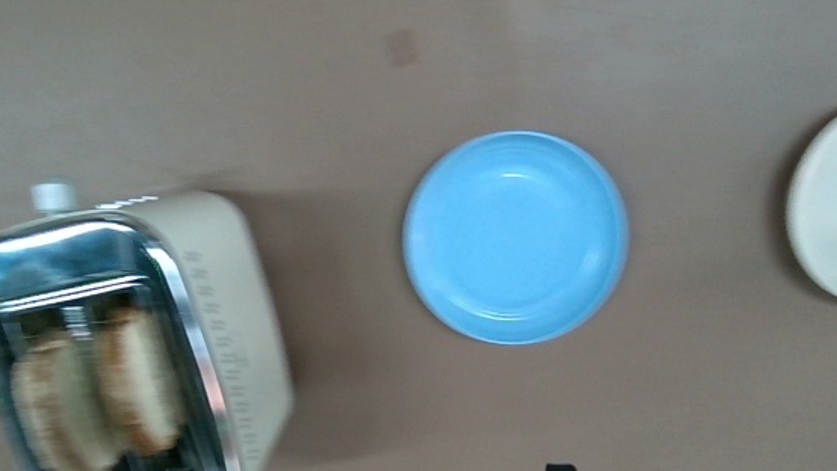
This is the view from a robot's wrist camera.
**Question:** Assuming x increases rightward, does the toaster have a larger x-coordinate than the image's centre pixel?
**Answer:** no

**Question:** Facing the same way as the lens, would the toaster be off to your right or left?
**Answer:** left

